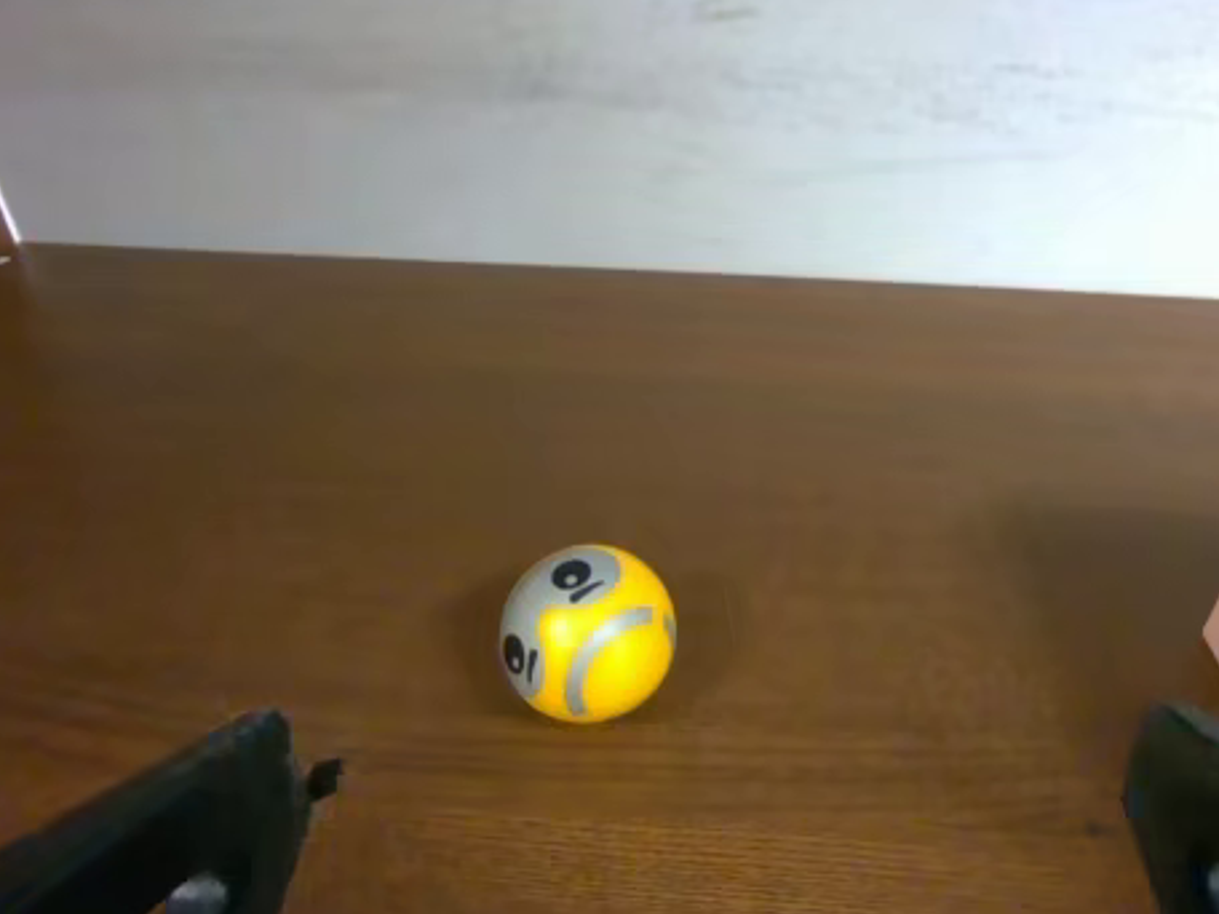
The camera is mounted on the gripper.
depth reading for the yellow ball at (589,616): 26.8cm
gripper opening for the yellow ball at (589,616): 5.6cm
